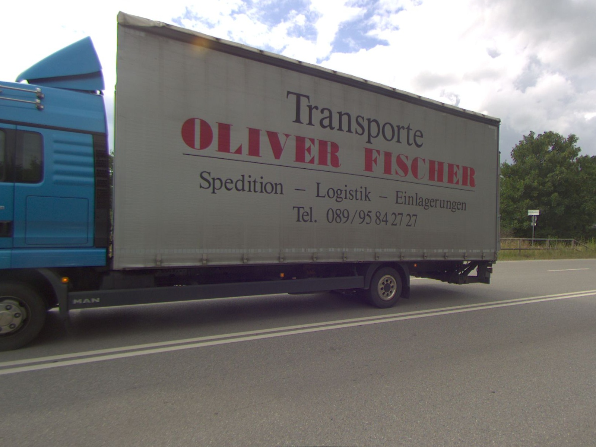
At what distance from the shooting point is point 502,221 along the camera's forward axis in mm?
8153

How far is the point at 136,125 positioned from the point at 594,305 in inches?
342

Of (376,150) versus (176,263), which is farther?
(376,150)

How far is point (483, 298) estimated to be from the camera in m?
7.50

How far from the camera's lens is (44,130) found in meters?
4.50

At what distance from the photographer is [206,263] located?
5.40 metres

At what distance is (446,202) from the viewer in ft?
24.1

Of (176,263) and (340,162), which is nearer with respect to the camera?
(176,263)

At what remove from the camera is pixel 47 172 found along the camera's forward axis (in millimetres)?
4496

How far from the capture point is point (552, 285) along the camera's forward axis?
30.5 ft

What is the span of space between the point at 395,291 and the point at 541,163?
28.9m

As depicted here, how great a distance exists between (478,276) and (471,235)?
1612mm

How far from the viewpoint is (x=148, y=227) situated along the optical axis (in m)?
5.02

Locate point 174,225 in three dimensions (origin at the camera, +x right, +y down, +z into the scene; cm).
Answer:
(-167, 4, 514)

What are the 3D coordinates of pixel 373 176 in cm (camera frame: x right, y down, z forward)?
(136, -82, 648)

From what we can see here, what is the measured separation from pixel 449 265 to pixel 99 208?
716 centimetres

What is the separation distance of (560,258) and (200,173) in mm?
20271

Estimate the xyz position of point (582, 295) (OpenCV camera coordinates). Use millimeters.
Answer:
(6609, 1598, 8069)

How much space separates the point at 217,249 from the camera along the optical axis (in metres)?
5.25

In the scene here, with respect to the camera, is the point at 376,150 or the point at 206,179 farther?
the point at 376,150

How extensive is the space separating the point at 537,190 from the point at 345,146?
2962 centimetres

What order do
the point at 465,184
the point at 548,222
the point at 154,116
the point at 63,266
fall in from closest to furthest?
the point at 63,266 → the point at 154,116 → the point at 465,184 → the point at 548,222

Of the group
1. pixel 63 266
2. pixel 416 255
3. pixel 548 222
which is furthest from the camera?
pixel 548 222
